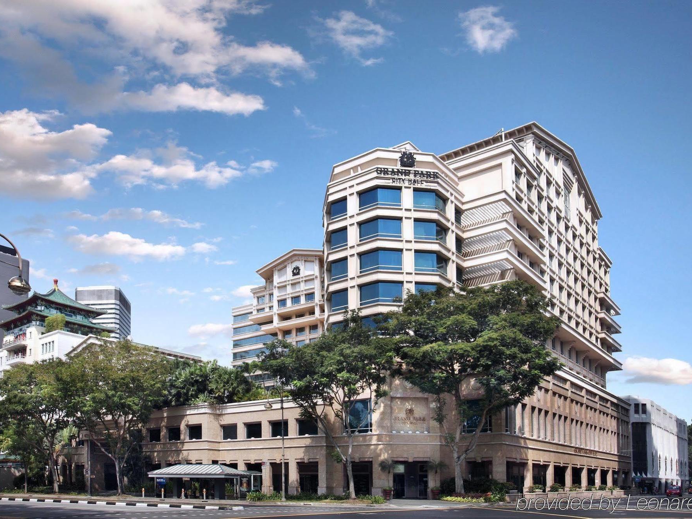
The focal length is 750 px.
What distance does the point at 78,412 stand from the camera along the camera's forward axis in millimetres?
69833

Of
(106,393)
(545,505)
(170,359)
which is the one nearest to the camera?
(545,505)

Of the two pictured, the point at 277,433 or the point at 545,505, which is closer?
the point at 545,505

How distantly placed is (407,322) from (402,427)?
1042cm

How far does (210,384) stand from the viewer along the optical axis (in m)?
75.4

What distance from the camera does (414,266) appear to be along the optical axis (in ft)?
231

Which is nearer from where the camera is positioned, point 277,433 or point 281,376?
point 281,376

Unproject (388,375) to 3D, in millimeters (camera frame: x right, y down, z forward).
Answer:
(3608, 9739, 62864)

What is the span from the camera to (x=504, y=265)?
73.6 m

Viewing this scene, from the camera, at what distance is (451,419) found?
6331cm

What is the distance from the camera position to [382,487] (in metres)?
60.7

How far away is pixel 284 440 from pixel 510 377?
2327 cm

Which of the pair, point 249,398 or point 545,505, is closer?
point 545,505

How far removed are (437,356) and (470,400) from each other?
12.0 metres

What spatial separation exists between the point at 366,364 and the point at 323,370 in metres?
3.41

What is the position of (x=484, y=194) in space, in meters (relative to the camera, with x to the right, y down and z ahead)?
(14.46, -6.85, 78.30)

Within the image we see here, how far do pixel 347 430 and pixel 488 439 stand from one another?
1233 cm

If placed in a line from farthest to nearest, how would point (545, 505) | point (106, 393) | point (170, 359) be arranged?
point (170, 359), point (106, 393), point (545, 505)

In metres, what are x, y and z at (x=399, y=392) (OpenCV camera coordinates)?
(4.55, 11.32, 63.63)

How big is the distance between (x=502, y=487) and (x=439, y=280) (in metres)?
21.2

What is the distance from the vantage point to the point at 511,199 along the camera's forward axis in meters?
76.2

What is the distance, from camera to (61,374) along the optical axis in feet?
220

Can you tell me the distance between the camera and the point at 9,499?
64253mm
